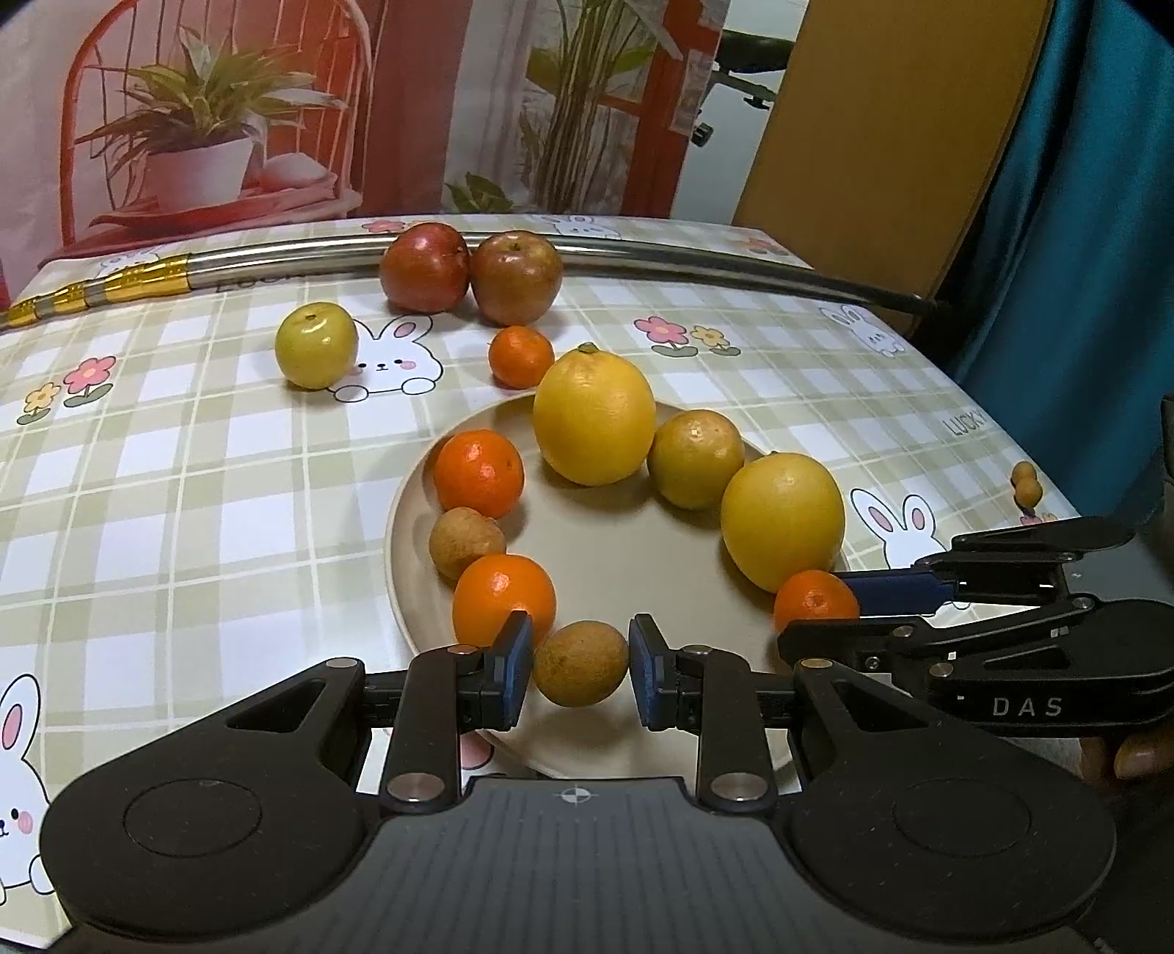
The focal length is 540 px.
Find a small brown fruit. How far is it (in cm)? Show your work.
Position in the image: (578, 665)
Edge pixels: (552, 634), (612, 694)
Apparent size = sqrt((612 - 552)^2 + (694 - 634)^2) = 85 px
Actual size ≈ 2.2 cm
Depth = focal length * actual size / apparent size = 540 * 2.2 / 85 = 14.0 cm
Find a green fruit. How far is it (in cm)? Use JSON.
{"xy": [316, 346], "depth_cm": 24.2}
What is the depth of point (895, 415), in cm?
38.6
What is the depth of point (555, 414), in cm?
21.7
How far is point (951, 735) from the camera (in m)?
0.061
